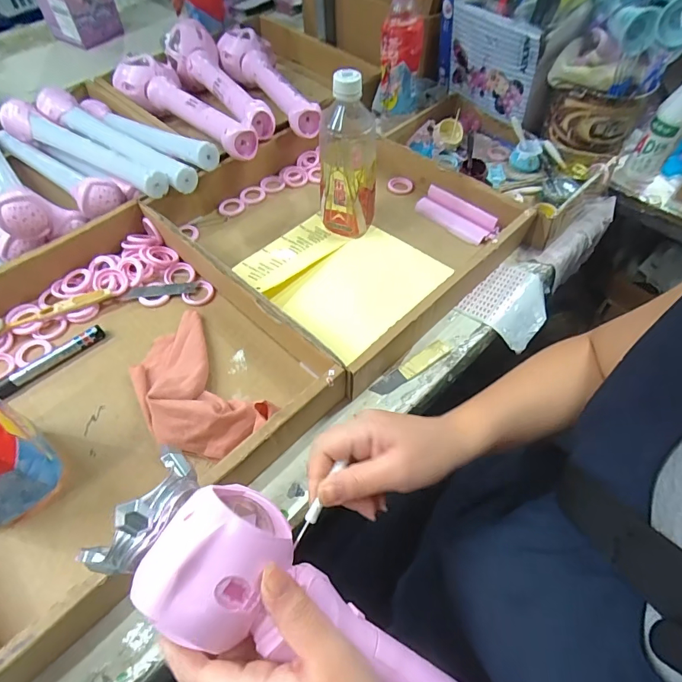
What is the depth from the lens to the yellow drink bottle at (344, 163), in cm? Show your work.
Opposite edges: (349, 68), (349, 238)
Real span across the line of sight ≈ 21.0 cm
Span in the image = 238 - 68 = 170 px
Focal length ≈ 420 px
Depth = focal length × real span / span in the image = 420 × 21.0 / 170 = 51.9 cm
